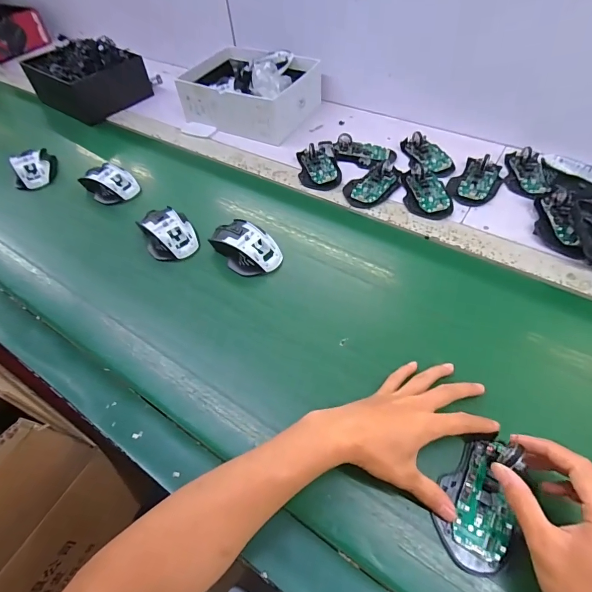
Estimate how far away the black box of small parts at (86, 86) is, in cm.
84.0
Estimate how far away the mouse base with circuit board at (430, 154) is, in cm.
64.5
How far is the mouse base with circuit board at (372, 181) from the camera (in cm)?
61.2
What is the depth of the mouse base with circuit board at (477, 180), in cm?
59.5
